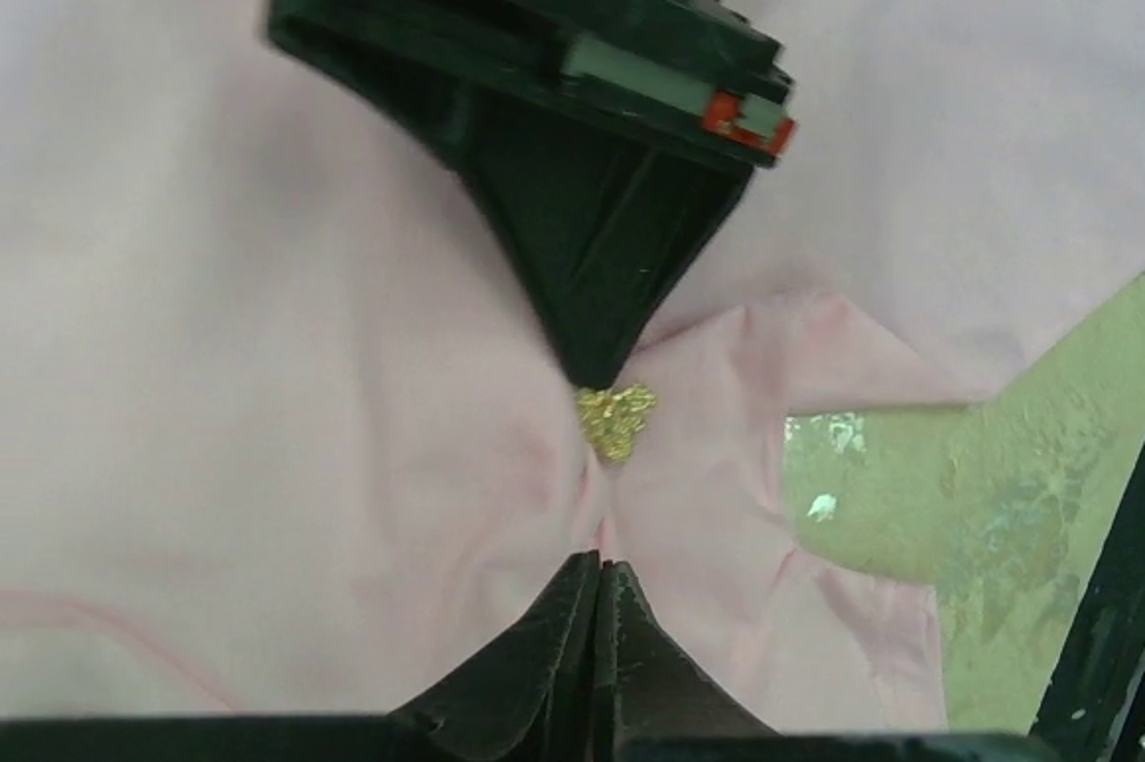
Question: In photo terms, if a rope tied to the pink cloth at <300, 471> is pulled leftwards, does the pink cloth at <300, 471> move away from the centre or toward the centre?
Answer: away from the centre

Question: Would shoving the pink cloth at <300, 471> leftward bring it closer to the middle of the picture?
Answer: no

